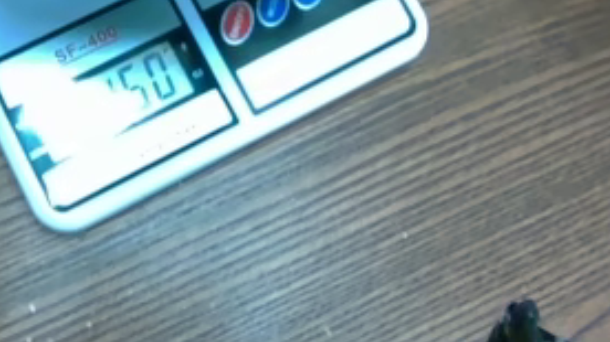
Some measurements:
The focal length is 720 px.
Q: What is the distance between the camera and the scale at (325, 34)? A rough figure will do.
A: 25cm
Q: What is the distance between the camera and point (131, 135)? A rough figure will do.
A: 23cm
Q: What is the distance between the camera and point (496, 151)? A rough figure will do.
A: 28cm
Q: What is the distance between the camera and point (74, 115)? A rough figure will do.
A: 23cm
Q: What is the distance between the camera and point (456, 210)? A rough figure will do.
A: 27cm
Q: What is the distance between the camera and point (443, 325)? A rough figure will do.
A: 26cm
